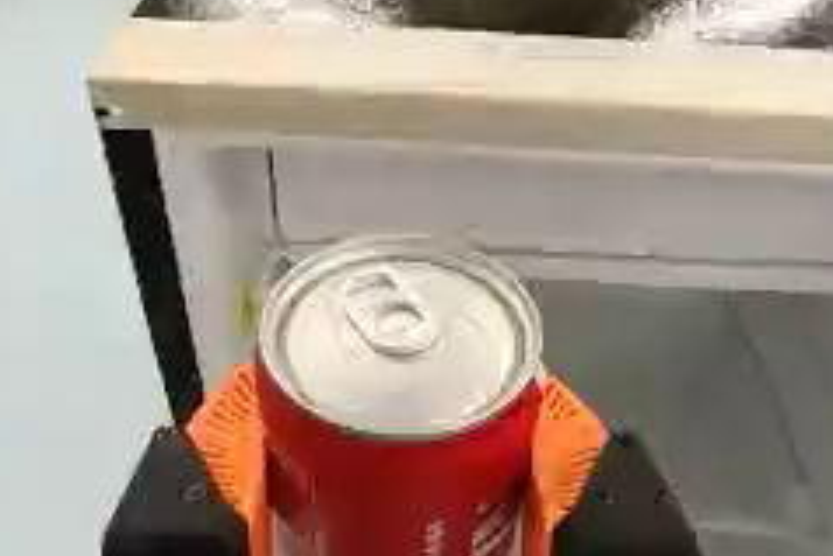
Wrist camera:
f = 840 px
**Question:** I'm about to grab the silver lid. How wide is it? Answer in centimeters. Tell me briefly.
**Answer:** Looks like 5.9 cm.

